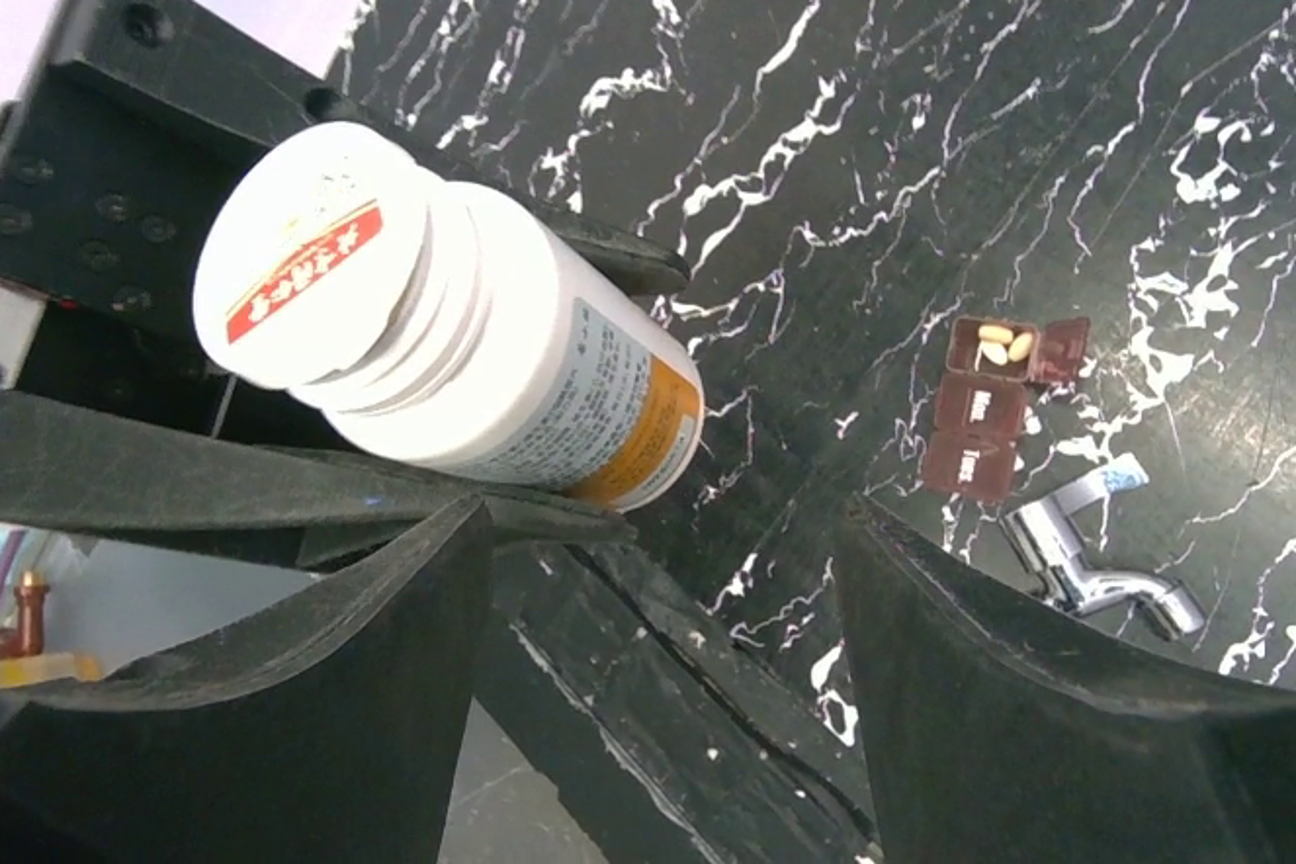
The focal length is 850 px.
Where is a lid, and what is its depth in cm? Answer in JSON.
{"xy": [309, 253], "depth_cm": 11.7}
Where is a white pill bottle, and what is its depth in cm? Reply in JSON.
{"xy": [397, 302], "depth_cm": 11.4}
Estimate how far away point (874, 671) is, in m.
0.12
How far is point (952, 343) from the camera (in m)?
0.41
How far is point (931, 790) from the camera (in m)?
0.09
